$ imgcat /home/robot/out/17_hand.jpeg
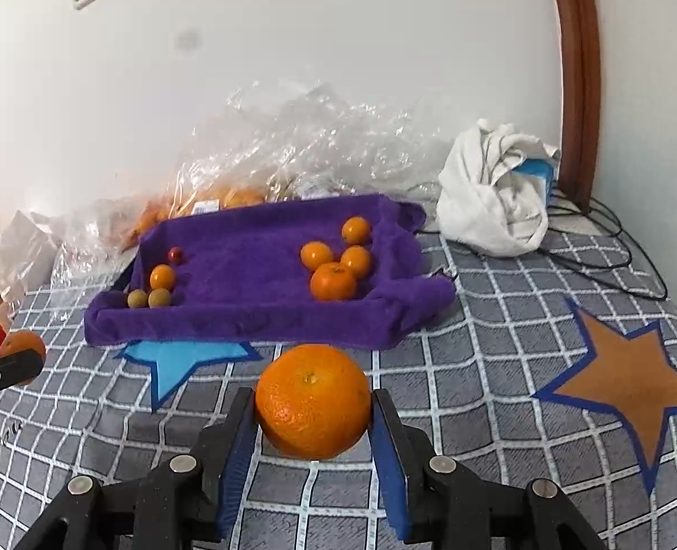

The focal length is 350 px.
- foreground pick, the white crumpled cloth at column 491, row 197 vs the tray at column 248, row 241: the white crumpled cloth
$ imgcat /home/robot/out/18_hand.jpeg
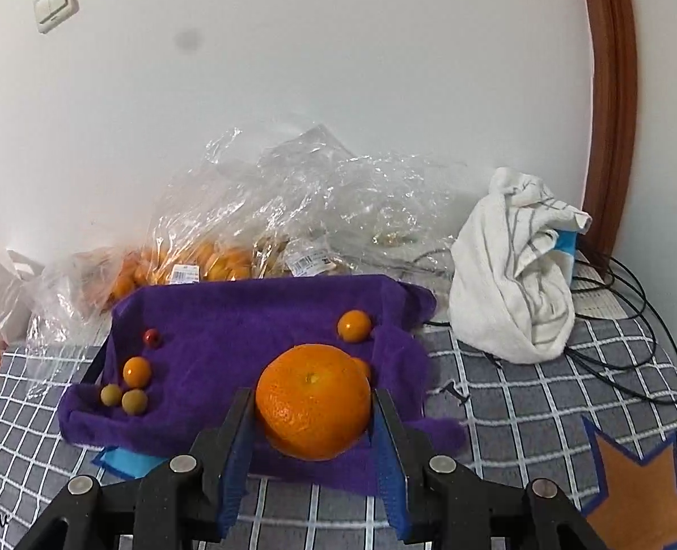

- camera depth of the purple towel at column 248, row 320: 15.4 inches
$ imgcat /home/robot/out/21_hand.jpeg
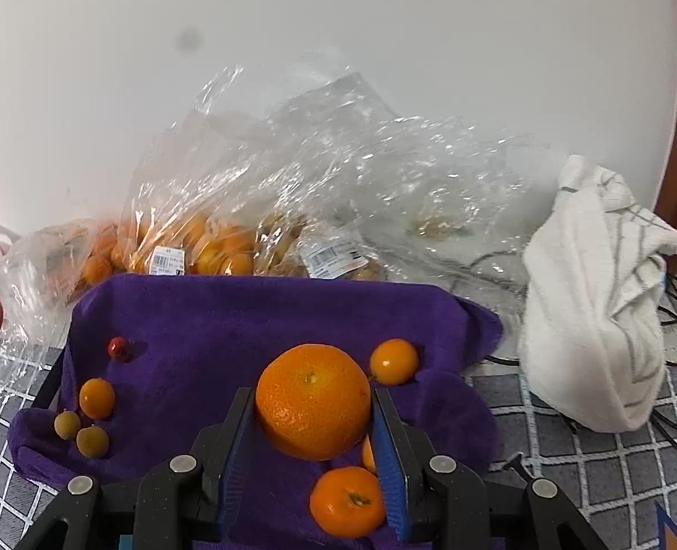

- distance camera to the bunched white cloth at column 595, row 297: 7.3 inches
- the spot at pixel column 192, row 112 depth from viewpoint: 12.4 inches
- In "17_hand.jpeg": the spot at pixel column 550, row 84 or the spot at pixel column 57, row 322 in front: the spot at pixel column 57, row 322
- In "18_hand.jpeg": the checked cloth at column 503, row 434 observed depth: 9.6 inches
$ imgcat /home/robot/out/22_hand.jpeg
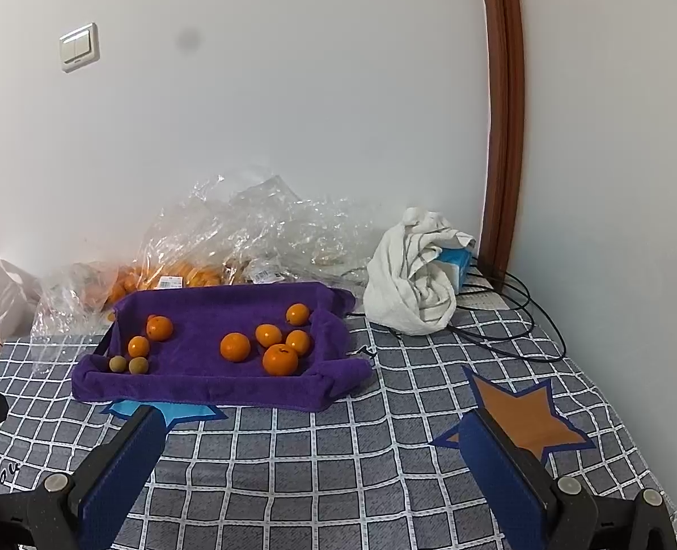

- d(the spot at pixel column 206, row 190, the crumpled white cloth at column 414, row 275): 15.9 inches
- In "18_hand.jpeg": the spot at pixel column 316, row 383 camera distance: 4.1 inches
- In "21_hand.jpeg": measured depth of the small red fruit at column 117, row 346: 10.2 inches
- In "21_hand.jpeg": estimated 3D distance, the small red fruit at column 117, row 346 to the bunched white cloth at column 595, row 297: 14.8 inches
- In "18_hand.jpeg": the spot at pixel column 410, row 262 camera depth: 16.9 inches
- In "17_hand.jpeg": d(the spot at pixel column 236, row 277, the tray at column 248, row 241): 3.1 inches
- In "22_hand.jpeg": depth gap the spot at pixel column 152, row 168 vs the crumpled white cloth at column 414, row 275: 3.1 inches
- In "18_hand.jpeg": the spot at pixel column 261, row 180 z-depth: 18.0 inches
